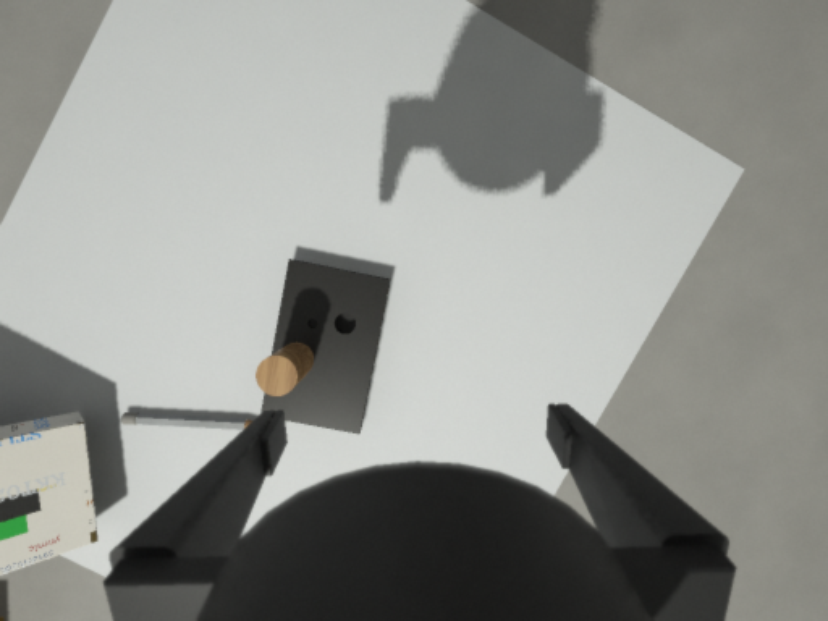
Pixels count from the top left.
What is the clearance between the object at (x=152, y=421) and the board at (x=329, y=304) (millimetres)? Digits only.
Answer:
7
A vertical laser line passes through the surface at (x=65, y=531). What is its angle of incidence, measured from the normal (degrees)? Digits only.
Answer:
39
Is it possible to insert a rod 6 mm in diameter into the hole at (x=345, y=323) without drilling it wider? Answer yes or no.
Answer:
yes
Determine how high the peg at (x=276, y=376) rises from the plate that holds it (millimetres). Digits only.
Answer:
45
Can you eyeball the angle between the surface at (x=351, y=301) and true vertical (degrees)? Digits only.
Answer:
90
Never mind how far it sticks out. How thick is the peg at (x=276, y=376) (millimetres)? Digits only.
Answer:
20
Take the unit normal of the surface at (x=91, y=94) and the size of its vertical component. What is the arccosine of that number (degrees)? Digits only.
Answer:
0
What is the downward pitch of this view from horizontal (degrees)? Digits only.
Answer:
85
